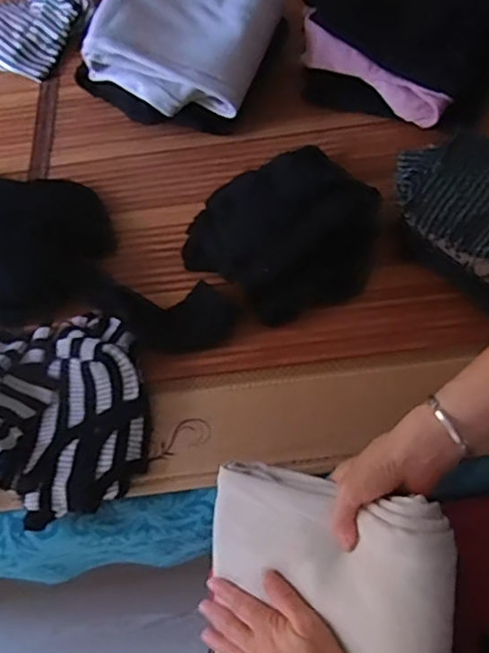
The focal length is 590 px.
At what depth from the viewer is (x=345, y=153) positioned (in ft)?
2.809

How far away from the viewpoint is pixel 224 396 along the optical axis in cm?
68.5

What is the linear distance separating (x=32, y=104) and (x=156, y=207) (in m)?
0.331

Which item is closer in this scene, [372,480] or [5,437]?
[372,480]

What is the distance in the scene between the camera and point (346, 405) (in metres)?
0.658

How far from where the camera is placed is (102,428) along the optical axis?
25.78 inches

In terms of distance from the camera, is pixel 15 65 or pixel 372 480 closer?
pixel 372 480

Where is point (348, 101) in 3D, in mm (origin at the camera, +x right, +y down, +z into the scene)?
(155, -331, 863)

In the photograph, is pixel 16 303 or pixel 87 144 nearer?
pixel 16 303

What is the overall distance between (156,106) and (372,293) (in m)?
0.400

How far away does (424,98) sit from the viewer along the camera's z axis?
801mm

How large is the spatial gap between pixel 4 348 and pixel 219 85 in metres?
0.438

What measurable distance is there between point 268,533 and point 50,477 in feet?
0.845

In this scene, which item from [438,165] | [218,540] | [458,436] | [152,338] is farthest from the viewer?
[152,338]

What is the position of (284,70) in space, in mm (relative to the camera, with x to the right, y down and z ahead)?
(62, -386, 893)

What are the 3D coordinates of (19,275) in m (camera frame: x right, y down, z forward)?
(-0.273, -0.062, 0.749)

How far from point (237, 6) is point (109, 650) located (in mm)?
1098

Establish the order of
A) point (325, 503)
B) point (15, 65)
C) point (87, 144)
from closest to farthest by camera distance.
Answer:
1. point (325, 503)
2. point (87, 144)
3. point (15, 65)

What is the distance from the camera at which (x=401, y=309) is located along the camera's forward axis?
2.324ft

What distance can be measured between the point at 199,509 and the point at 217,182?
46.0 cm

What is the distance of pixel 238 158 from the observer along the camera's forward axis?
2.896 ft

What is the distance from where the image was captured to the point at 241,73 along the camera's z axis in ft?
2.680

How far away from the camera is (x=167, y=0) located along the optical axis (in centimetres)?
85.7
